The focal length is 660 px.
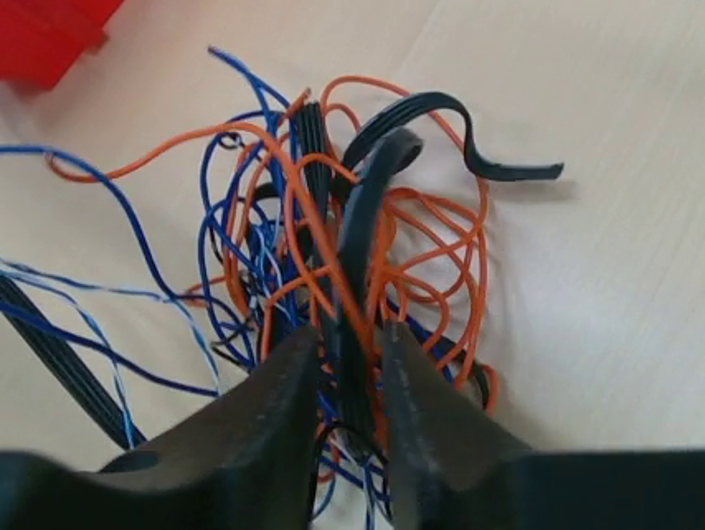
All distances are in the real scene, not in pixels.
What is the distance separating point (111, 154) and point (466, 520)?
9.73 inches

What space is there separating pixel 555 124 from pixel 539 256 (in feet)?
0.130

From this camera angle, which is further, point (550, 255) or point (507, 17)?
point (507, 17)

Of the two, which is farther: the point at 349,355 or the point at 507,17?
the point at 507,17

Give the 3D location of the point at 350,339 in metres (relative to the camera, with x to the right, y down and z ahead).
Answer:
(0.000, 0.017, 0.146)

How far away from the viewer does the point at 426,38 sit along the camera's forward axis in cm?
21.1

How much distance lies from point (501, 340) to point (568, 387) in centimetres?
2.2

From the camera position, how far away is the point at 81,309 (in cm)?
24.7

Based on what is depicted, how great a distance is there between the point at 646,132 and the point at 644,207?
0.021 m

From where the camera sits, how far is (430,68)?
0.683ft

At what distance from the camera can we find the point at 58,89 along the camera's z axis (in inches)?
11.18

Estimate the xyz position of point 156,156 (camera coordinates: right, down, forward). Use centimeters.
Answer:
(-7.5, -4.2, 24.9)

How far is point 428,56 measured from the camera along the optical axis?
209 mm

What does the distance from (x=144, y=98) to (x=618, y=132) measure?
179mm

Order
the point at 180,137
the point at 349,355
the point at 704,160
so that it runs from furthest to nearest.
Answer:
the point at 180,137 > the point at 704,160 > the point at 349,355

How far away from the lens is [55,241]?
0.861 ft

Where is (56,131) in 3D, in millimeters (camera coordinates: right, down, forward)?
(-125, -57, 278)

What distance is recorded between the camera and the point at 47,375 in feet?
0.811

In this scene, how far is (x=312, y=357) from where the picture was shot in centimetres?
13.3

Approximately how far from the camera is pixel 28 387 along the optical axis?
25.0 centimetres

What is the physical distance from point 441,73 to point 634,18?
59 mm

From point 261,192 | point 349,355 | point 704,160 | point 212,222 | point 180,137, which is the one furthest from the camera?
point 180,137

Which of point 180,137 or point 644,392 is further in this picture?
point 180,137
